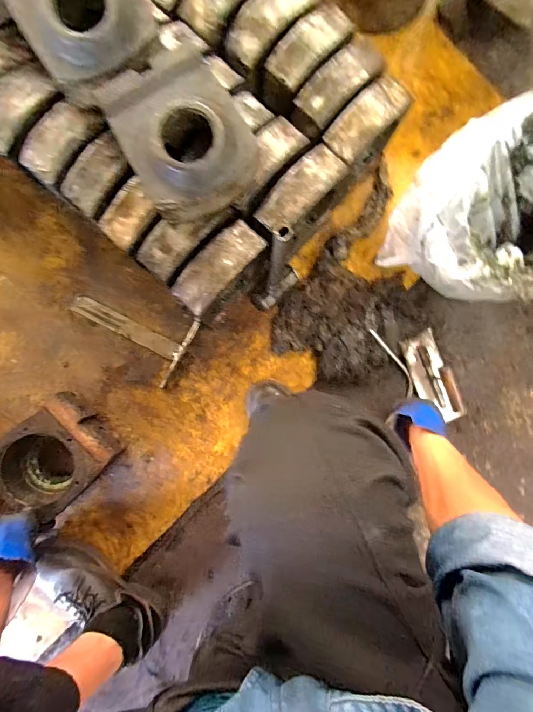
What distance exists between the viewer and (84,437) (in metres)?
0.611

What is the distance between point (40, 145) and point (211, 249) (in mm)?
296

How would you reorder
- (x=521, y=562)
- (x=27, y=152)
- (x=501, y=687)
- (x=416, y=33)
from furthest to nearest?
1. (x=416, y=33)
2. (x=27, y=152)
3. (x=521, y=562)
4. (x=501, y=687)

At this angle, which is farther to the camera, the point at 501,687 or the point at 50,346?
the point at 50,346

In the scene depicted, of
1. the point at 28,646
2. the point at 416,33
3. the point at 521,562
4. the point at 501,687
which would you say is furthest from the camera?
the point at 416,33

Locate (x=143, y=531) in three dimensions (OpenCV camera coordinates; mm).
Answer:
(-242, 345, 696)

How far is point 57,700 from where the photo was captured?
459 mm

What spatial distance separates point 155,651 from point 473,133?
1.116 meters

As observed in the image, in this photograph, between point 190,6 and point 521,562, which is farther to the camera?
point 190,6

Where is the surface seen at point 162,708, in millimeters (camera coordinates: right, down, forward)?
(-99, 332, 334)

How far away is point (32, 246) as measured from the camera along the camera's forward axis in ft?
2.324

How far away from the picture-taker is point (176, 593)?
2.322ft

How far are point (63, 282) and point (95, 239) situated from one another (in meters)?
0.109

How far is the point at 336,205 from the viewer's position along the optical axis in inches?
28.64

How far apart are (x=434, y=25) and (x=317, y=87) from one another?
0.474 metres

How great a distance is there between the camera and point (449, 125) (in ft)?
2.539

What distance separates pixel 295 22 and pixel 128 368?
0.659 metres

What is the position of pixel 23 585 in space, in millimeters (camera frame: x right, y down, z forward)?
(-307, 290, 447)

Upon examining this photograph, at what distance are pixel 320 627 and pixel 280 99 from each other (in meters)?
0.790

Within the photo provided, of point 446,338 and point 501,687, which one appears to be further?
point 446,338

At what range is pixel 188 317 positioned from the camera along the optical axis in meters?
0.705

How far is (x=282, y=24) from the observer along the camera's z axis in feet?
1.836

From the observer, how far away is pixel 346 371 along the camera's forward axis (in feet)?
2.332
